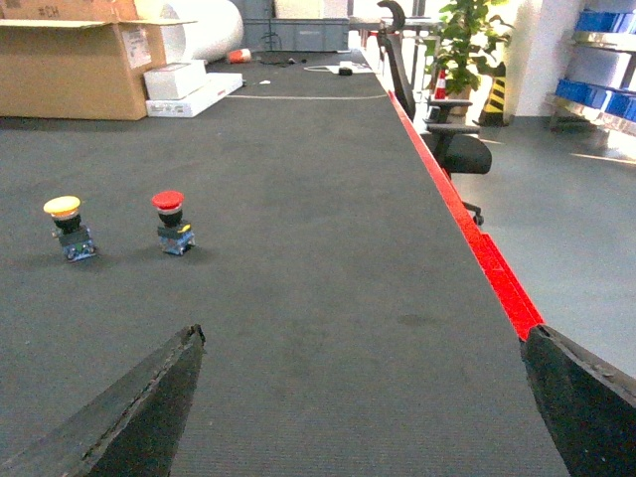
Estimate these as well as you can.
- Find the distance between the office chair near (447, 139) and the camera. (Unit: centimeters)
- Roughly 189.0 centimeters from the viewpoint.
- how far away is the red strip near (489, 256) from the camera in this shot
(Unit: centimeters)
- About 54.5 centimeters.
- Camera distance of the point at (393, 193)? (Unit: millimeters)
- Around 728 millimeters.
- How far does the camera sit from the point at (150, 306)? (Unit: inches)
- It's roughly 17.4 inches from the lens.
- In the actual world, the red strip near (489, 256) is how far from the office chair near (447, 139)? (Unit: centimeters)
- About 148.6 centimeters apart.
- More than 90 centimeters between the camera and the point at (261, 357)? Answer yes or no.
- No
